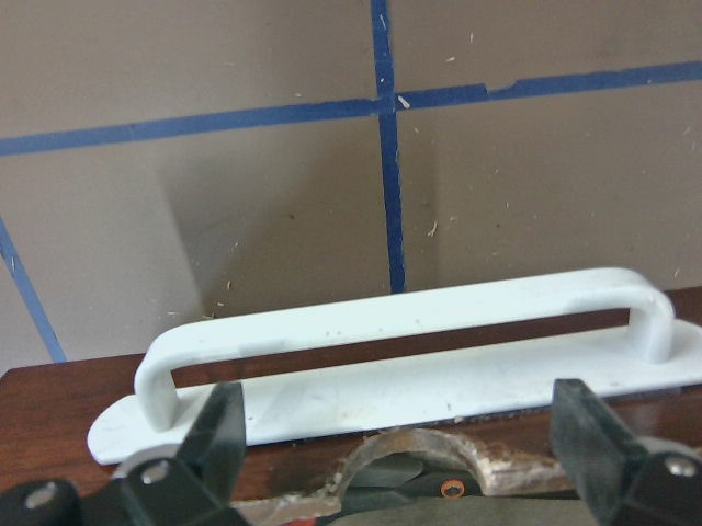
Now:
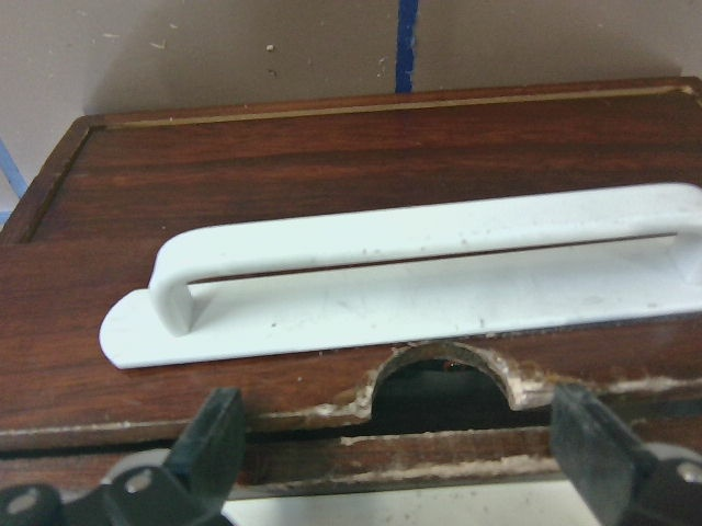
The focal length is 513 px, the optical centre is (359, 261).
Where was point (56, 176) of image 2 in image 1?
hidden
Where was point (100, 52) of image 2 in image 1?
[164, 326]
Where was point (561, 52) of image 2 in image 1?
hidden
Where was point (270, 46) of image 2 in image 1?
hidden
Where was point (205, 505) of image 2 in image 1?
on the gripper
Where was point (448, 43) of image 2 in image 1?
hidden
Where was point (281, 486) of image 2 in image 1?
out of view
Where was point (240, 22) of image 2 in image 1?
[270, 299]
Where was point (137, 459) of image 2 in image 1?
on the gripper
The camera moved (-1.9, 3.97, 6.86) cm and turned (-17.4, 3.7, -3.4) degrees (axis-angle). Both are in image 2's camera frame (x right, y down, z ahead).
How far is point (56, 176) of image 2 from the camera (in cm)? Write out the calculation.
In image 1: hidden, so can't triangulate
Depth ≈ 24.6 cm
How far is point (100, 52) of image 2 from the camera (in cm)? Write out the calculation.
In image 1: (164, 326)
Lens distortion: small
With the camera's turn undone = (164, 326) rotated by (17.4, -3.7, 3.4) degrees = (123, 155)
Parallax in y = 155 − 52 = 103 px
Pixels from centre = 155 − 261 = -106 px
Depth = (focal length × move down − pixels from centre × move ahead) / parallax = (513 × 3.97 − (-106) × 6.86) / 103 = (2036.61 − (-727.16)) / 103 = 2763.77 / 103 = 26.8 cm
